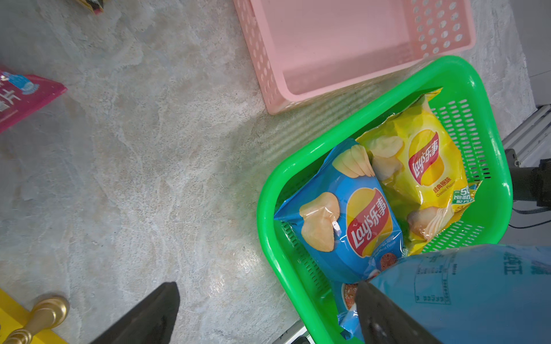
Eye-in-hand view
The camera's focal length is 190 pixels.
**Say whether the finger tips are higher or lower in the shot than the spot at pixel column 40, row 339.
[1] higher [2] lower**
1

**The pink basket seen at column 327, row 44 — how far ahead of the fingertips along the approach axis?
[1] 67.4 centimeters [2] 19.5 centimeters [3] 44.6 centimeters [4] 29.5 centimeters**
4

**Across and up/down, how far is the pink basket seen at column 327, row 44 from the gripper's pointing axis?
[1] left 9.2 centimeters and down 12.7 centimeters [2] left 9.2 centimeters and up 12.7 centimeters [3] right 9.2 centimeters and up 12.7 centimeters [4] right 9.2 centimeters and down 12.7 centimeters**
3

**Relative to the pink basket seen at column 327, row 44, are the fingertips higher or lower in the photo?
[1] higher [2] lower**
2

